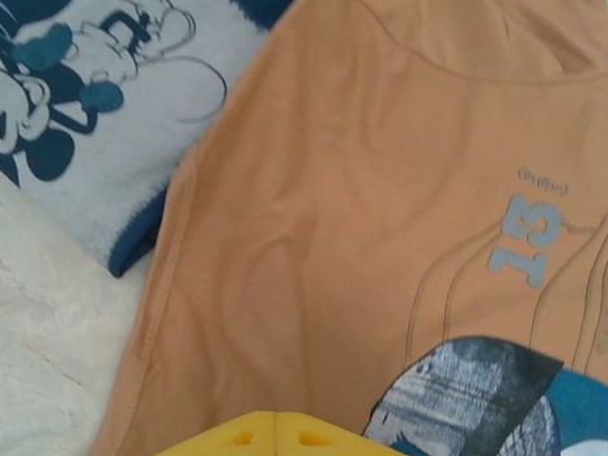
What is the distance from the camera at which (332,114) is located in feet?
0.932

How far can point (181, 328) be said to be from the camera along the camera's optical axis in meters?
0.252

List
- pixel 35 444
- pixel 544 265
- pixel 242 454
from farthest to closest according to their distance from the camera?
1. pixel 544 265
2. pixel 35 444
3. pixel 242 454

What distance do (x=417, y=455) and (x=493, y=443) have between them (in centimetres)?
3.6

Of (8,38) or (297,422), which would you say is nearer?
(297,422)

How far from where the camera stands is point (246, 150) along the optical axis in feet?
0.893

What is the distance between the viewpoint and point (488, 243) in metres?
0.268

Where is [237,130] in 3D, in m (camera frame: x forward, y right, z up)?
(0.260, -0.034, 0.049)

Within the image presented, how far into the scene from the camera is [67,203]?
9.39 inches

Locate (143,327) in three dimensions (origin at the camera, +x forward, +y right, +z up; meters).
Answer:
(0.251, -0.081, -0.050)

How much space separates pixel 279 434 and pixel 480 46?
0.276 m

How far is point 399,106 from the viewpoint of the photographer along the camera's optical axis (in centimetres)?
28.6

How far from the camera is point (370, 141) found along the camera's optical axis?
0.921 ft

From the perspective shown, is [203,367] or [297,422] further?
[203,367]

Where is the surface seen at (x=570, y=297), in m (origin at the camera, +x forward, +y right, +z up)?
(0.263, 0.133, -0.035)

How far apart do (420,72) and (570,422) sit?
195 mm

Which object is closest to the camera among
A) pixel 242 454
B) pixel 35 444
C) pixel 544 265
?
pixel 242 454

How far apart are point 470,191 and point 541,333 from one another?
8.0 cm

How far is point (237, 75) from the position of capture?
25.5cm

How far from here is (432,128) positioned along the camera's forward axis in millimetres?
284

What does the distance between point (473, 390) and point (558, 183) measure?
117mm

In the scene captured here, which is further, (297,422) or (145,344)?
(145,344)

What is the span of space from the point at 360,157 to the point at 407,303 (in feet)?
0.265
